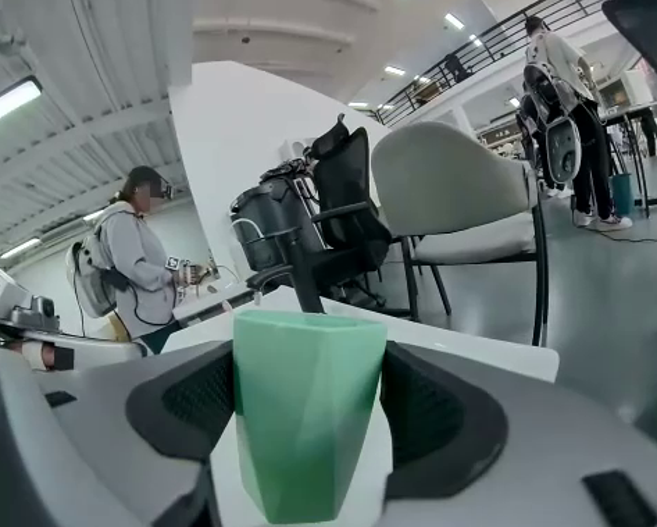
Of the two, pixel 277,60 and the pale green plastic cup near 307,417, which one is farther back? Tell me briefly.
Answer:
That's pixel 277,60.
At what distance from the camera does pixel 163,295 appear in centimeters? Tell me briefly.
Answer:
Its depth is about 84.9 cm.
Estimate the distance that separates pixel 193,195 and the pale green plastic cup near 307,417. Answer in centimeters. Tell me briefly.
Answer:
Around 187.2 cm, point to point.
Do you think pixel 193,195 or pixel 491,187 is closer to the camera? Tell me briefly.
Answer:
Should be pixel 491,187.
